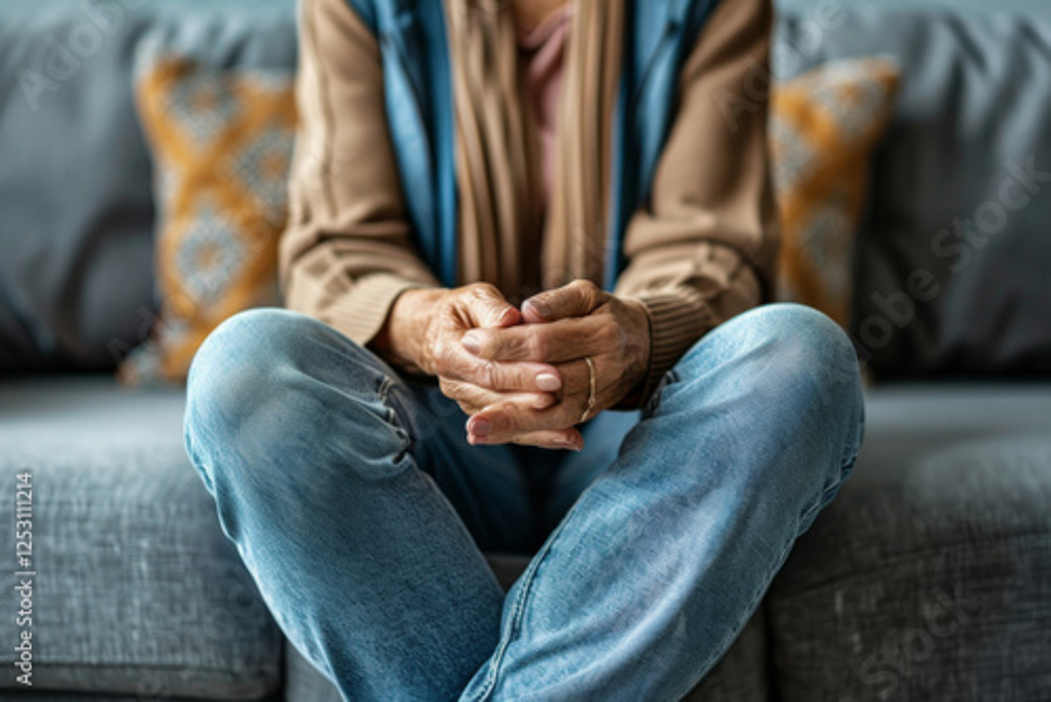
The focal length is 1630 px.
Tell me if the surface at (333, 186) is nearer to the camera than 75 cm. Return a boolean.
False

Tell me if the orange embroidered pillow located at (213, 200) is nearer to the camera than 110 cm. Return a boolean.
False

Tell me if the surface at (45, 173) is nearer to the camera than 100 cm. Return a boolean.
False

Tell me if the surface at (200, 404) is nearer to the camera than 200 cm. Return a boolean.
True

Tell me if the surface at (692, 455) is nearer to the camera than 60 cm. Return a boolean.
False

